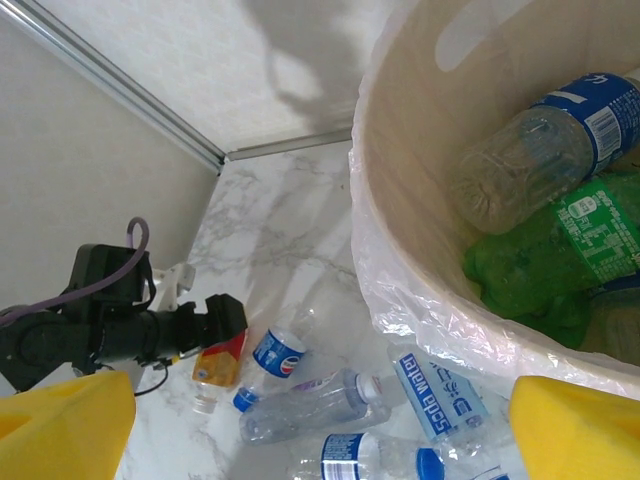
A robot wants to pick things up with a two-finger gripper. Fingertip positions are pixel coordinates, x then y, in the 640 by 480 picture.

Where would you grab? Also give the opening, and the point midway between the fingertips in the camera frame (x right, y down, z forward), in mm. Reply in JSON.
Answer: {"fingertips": [[280, 385], [282, 322]], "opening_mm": 83, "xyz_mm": [-50, 143, 516]}

